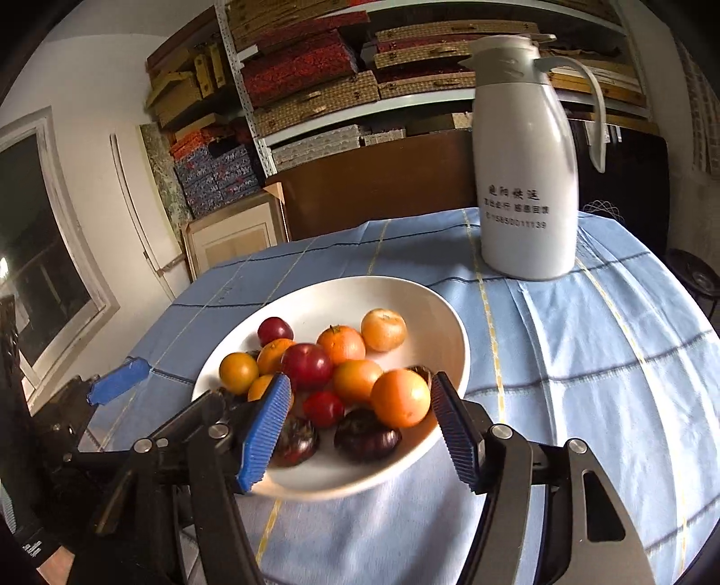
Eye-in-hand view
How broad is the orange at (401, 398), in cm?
3.7

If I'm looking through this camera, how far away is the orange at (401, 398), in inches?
6.0

